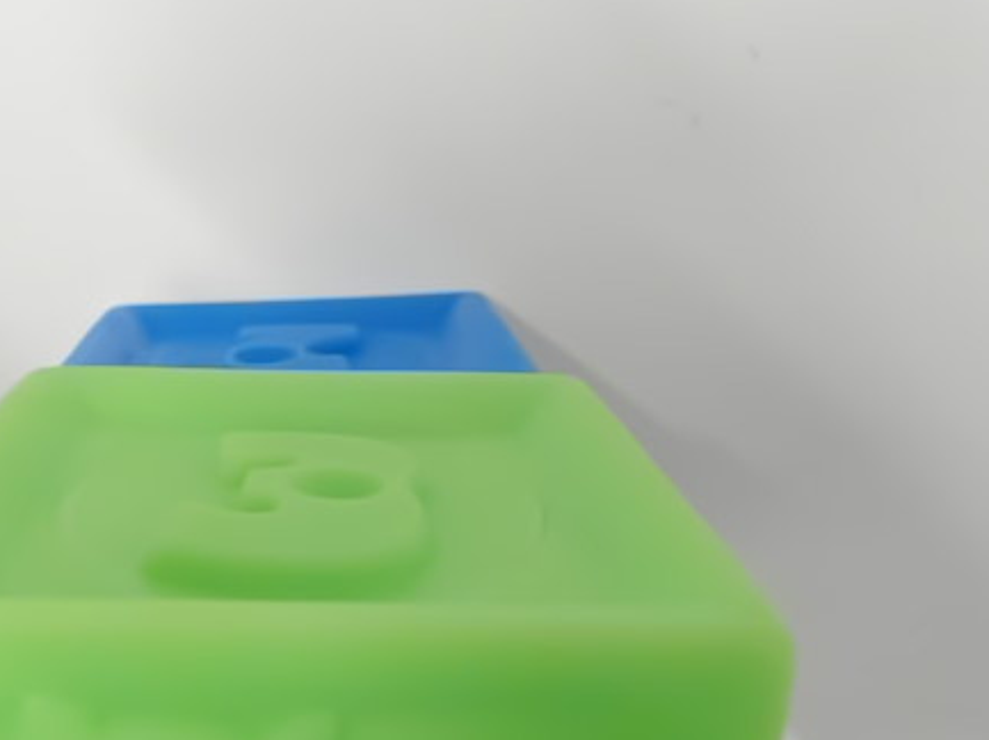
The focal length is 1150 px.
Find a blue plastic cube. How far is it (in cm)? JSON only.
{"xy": [421, 330], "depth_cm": 15.0}
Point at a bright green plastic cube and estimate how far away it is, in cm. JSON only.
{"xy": [227, 672], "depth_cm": 7.0}
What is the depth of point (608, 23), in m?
0.153
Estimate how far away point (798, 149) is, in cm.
15.7
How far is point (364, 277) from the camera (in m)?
0.162
